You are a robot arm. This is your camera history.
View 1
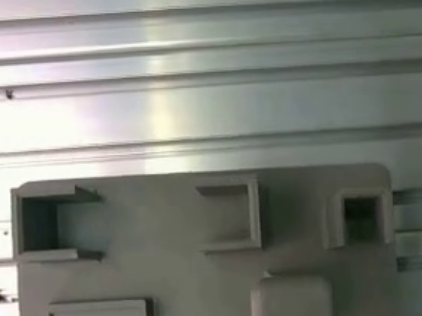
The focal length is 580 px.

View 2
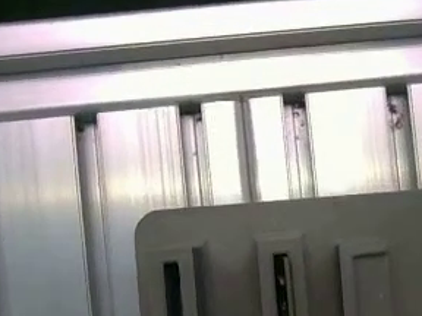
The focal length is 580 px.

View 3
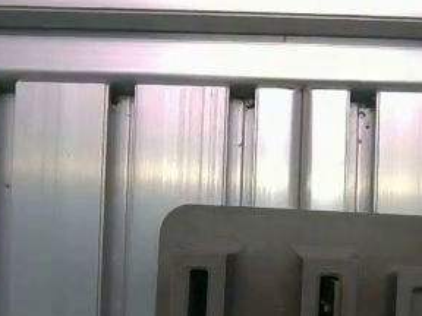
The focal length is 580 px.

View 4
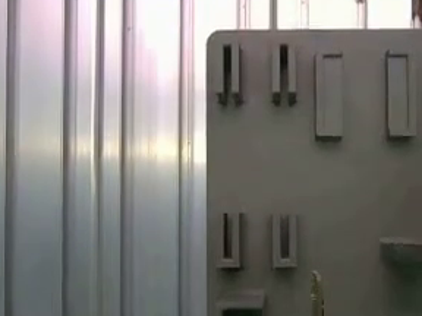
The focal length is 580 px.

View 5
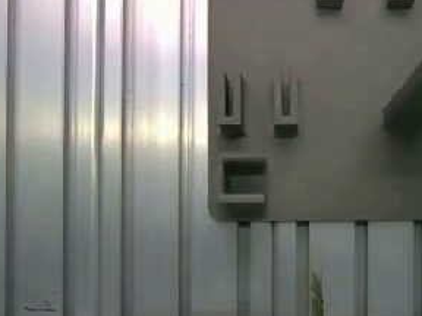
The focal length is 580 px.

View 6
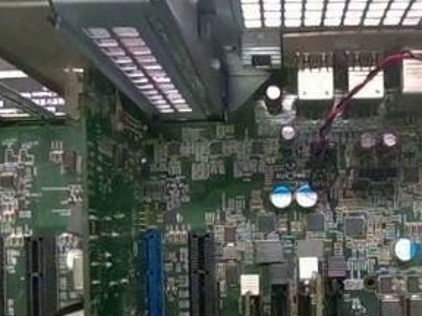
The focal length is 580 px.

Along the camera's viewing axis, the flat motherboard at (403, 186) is 21.5 cm out.
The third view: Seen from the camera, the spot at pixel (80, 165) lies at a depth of 19.9 cm.
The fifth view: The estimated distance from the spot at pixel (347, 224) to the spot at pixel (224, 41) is 14.8 cm.
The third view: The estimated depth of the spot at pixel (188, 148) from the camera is 19.5 cm.
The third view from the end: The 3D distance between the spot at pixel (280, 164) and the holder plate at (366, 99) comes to 7.3 cm.
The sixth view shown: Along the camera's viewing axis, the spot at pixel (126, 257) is 18.6 cm out.
